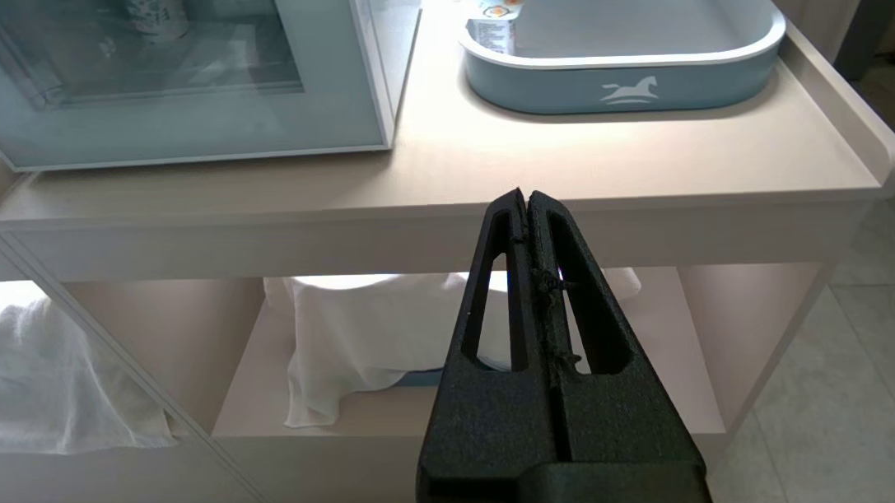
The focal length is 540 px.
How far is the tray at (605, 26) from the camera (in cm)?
57.5
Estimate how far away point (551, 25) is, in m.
0.71
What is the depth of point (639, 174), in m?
0.49
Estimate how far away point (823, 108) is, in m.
0.54
